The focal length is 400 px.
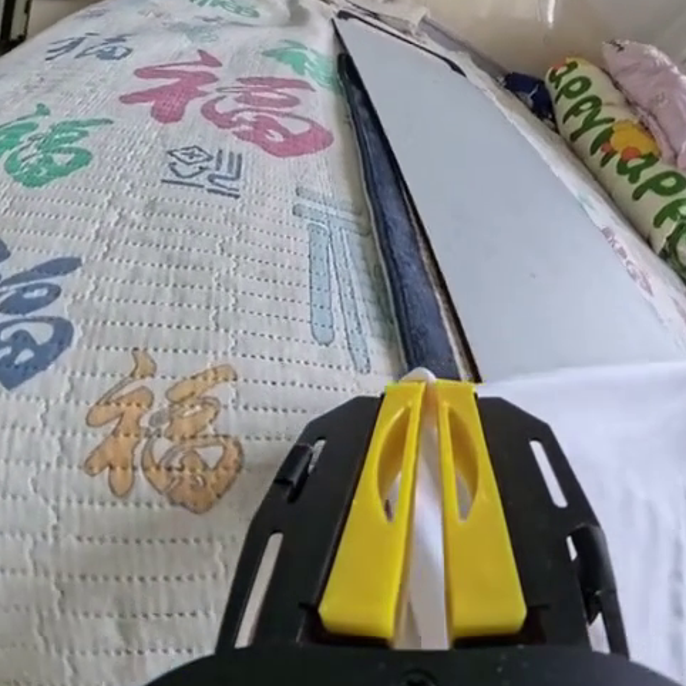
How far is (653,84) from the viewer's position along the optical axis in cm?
121.8

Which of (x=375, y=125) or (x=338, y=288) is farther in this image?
(x=375, y=125)

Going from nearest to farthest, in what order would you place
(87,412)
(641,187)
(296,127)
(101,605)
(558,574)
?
(558,574) → (101,605) → (87,412) → (296,127) → (641,187)

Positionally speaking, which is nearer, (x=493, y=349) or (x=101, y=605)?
(x=101, y=605)

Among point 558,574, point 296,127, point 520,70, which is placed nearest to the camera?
point 558,574

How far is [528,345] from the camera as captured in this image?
362 mm

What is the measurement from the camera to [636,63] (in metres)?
1.305

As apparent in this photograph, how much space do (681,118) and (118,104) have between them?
73.46 inches

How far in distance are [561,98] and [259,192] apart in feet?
6.655

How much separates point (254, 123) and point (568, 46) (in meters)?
2.500

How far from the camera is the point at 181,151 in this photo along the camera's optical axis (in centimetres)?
35.4

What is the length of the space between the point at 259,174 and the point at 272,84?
0.910ft

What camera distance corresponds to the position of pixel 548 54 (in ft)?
6.081

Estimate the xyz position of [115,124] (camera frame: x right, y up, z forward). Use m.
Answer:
(-0.239, 0.220, 0.348)

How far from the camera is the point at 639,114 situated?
131.8 centimetres

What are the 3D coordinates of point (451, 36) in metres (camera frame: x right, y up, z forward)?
(0.505, 1.709, 1.798)

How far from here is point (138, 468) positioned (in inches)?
7.39

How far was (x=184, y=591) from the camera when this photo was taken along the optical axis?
0.163 metres

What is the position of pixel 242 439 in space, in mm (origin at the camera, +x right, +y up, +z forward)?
(-57, -52, 217)

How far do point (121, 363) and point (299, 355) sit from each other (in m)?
0.111

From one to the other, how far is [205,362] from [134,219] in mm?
141

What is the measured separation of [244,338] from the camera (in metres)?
0.255

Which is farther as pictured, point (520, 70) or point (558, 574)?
point (520, 70)
